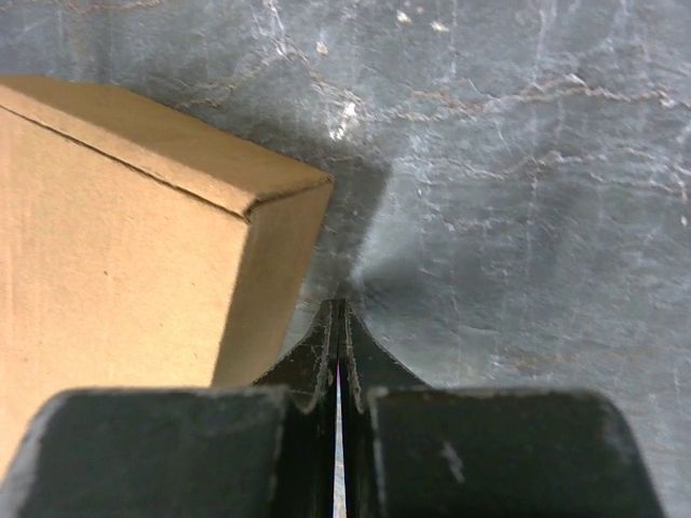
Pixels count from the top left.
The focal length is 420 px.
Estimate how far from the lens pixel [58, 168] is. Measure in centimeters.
11.2 cm
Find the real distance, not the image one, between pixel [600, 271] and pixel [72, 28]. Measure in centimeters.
20.1 cm
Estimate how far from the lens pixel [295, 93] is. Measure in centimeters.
13.5 cm
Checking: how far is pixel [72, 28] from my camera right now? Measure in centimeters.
15.7 cm
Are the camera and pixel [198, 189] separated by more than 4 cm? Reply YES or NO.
YES
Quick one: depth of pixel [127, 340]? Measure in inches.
4.8 in
